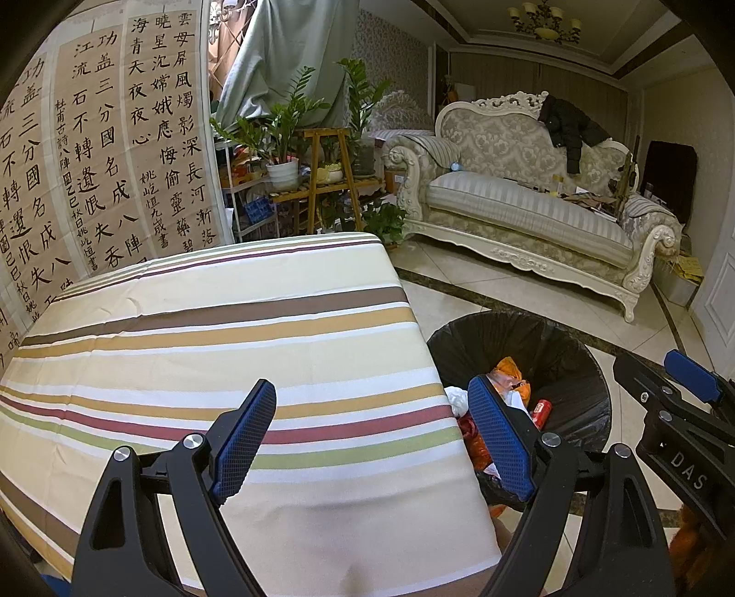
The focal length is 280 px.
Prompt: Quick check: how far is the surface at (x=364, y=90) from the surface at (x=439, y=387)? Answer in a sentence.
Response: The surface at (x=364, y=90) and the surface at (x=439, y=387) are 1.411 m apart.

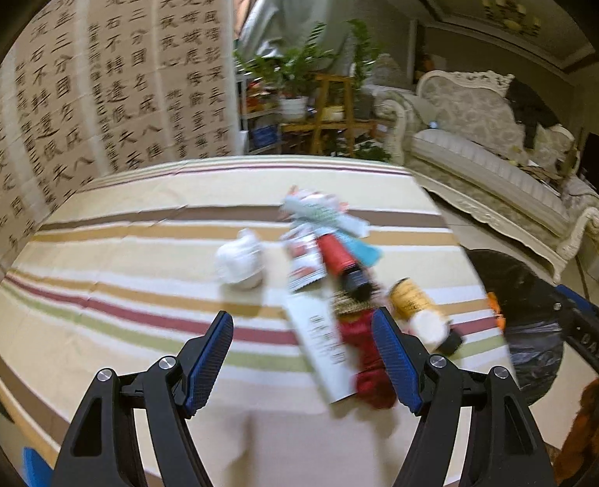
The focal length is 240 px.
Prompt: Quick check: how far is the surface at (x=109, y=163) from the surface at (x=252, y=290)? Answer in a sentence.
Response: The surface at (x=109, y=163) and the surface at (x=252, y=290) are 0.879 m apart.

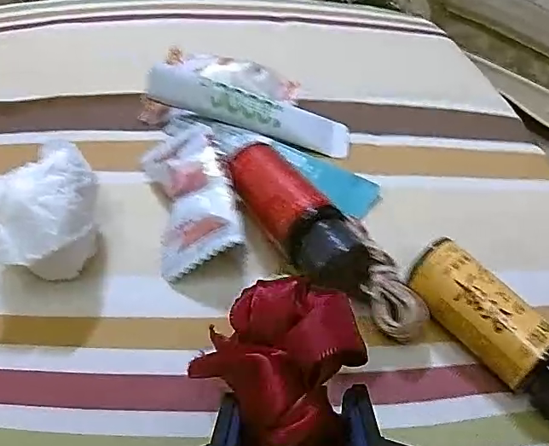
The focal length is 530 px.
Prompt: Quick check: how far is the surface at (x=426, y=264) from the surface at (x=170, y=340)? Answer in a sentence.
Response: The surface at (x=426, y=264) and the surface at (x=170, y=340) are 0.083 m apart.

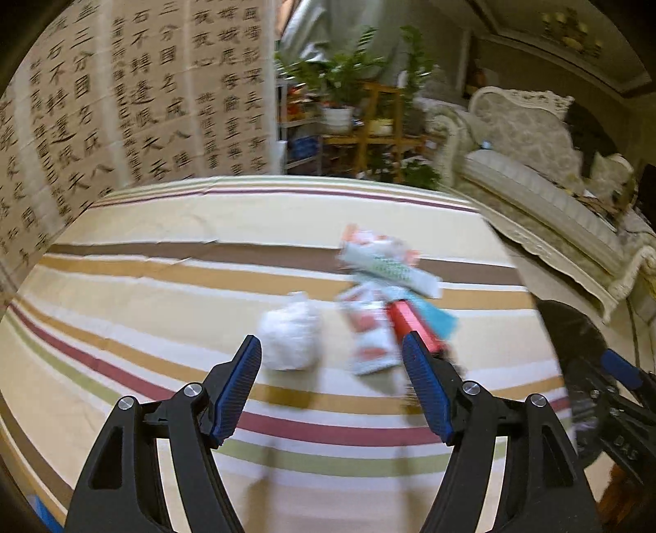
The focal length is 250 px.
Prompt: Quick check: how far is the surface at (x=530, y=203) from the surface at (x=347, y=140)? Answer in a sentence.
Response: The surface at (x=530, y=203) and the surface at (x=347, y=140) are 1.081 m apart.

